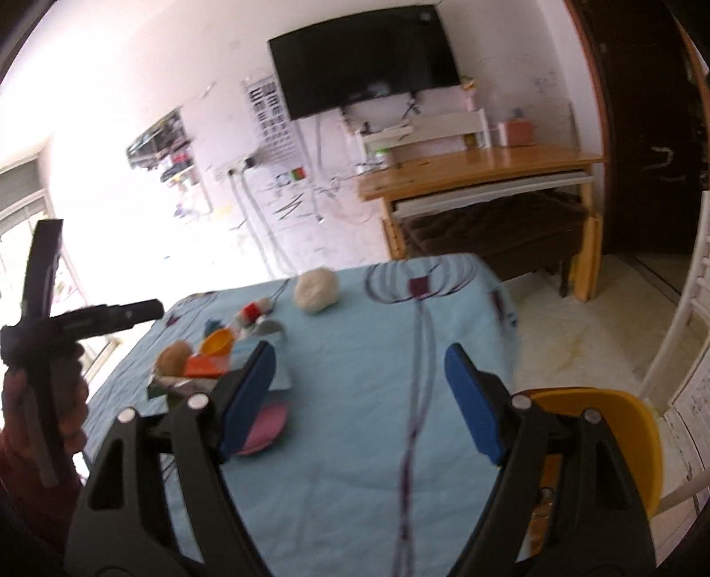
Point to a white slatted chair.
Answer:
[692, 311]

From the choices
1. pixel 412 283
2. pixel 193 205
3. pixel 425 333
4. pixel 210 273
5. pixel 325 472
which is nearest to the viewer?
pixel 325 472

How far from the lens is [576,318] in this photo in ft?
3.374

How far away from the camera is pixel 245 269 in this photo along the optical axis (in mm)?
1755

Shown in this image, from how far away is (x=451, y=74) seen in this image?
1120mm

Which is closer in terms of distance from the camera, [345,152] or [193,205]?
[345,152]

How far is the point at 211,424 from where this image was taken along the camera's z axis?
63 mm

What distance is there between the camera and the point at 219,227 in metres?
1.628

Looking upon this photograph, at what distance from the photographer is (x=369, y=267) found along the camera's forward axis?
1.266 feet

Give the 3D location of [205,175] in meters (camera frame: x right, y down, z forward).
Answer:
(-0.993, -0.667, 1.464)

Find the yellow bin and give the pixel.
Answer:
[621, 439]

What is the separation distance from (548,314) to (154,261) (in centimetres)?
269.4

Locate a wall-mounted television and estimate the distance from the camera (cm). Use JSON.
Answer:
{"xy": [363, 53], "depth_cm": 108.1}

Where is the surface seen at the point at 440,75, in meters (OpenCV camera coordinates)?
(0.438, -1.109, 1.129)

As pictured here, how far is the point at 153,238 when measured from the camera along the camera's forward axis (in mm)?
1662

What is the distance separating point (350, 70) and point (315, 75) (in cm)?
18.9

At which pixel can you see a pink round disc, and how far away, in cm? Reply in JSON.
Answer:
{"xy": [268, 426], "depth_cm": 17.7}

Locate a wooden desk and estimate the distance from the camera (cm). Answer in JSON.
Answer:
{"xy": [479, 172], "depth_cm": 84.9}

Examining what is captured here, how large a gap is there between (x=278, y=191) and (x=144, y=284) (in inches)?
60.83

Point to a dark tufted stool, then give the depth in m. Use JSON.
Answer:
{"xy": [488, 230], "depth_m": 0.998}

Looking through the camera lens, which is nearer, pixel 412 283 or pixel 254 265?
pixel 412 283

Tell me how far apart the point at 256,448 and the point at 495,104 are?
1791mm

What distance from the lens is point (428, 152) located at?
54.93 inches
